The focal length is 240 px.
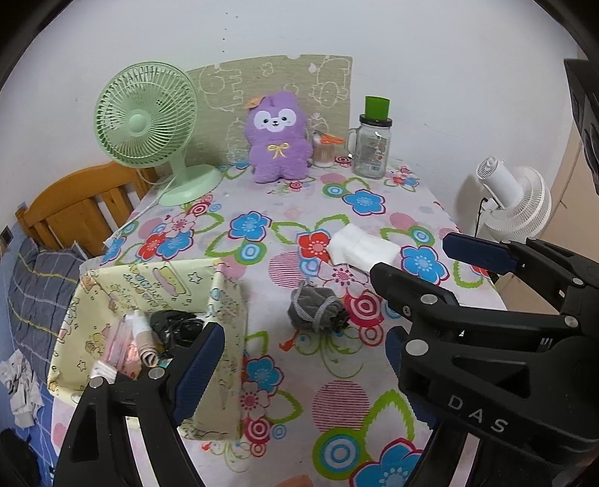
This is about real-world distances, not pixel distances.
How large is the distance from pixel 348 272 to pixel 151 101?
1.383 ft

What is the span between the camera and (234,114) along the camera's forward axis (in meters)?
0.52

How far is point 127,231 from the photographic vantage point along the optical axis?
414 mm

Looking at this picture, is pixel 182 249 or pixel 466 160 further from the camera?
pixel 466 160

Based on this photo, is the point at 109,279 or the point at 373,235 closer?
the point at 109,279

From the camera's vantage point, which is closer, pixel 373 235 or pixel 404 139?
pixel 373 235

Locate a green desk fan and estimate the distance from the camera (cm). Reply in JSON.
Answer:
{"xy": [148, 122], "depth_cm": 30.1}

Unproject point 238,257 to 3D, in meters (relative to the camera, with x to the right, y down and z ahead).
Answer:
(-0.091, 0.020, 0.341)

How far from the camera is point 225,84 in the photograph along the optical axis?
1.503 feet

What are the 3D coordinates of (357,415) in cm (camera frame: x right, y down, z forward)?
(5.6, 16.6, 17.8)

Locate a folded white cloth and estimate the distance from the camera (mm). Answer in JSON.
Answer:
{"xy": [362, 247], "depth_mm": 307}

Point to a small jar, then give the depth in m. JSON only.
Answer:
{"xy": [324, 148], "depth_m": 0.518}

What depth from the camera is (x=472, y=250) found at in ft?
0.41

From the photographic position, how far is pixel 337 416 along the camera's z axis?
17.9 cm

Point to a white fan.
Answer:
(517,201)

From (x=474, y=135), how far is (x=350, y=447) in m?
0.85

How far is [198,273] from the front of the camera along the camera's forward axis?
0.21m

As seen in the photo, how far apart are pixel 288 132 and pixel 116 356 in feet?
1.62

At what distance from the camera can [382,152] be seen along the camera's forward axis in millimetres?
462

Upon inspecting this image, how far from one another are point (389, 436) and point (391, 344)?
0.523 ft

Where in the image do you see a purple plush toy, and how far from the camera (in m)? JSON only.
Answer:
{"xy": [278, 139], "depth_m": 0.459}

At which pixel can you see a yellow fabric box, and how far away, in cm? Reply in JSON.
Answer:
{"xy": [225, 301], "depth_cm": 18.9}

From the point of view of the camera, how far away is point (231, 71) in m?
0.44
